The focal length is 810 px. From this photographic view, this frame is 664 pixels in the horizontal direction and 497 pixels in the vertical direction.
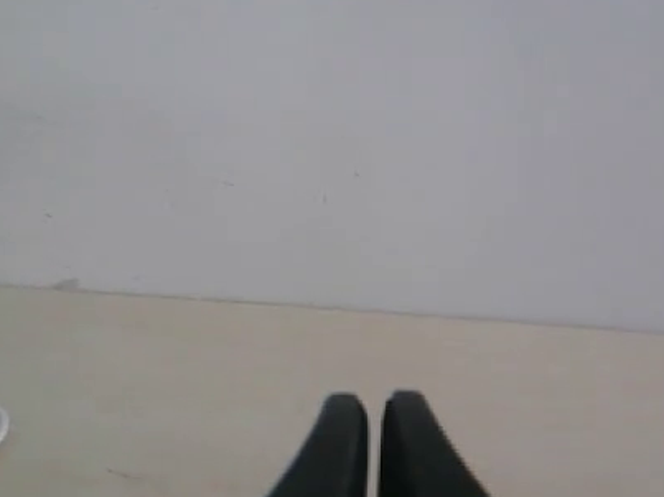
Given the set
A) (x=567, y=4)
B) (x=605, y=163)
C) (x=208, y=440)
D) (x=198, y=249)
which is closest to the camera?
(x=208, y=440)

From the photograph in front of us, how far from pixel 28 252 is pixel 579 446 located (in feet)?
1.55

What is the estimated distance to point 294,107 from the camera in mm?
640

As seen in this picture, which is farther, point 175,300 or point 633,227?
point 175,300

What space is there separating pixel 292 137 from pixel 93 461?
28.6 cm

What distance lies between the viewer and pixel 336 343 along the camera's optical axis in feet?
2.13

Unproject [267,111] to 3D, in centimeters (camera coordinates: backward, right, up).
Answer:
(-64.3, -5.0, 10.9)

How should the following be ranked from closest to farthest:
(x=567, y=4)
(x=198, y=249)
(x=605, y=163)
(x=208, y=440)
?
1. (x=208, y=440)
2. (x=567, y=4)
3. (x=605, y=163)
4. (x=198, y=249)

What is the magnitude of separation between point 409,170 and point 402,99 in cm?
5.8

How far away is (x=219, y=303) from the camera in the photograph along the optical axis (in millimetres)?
710

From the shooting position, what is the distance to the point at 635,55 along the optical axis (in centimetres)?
59.8

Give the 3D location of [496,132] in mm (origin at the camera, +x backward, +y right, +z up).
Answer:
(-632, 130, 92)

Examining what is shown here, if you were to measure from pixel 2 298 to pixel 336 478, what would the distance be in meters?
0.67

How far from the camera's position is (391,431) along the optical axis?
0.10 meters

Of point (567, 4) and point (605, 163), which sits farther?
point (605, 163)

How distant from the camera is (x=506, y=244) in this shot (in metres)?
0.67

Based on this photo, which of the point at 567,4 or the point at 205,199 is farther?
the point at 205,199

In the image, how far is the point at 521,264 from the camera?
677mm

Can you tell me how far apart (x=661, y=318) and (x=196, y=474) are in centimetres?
42.1

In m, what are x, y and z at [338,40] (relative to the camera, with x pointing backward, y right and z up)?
(-0.615, 0.005, 0.158)

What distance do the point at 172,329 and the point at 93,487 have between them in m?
0.20

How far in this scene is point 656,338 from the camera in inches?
26.96

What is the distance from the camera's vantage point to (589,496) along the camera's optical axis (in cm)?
47.9
